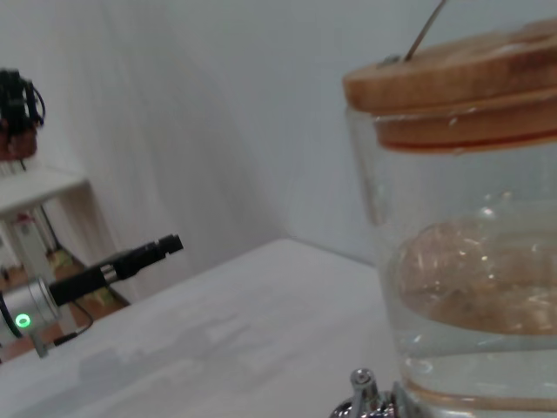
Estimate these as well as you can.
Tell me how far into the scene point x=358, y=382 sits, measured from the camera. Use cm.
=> About 28.8 cm
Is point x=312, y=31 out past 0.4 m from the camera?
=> Yes
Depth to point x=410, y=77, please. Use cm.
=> About 21.6 cm
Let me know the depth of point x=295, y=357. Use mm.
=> About 623 mm
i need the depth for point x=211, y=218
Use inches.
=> About 50.7 in
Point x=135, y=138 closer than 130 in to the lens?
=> Yes
